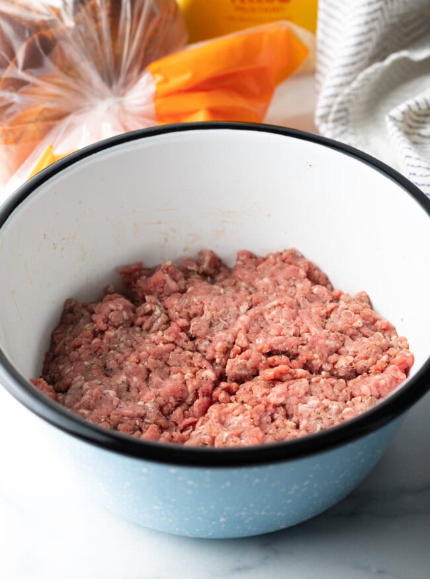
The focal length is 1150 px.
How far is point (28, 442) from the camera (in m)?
0.59
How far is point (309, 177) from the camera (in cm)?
61.6
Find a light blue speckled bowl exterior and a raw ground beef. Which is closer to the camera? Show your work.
Light blue speckled bowl exterior: pixel (227, 489), depth ~ 46.6 cm
Raw ground beef: pixel (223, 353), depth ~ 57.6 cm
Depths: 46.6 < 57.6
Closer to the camera: light blue speckled bowl exterior
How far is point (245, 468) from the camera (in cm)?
45.0
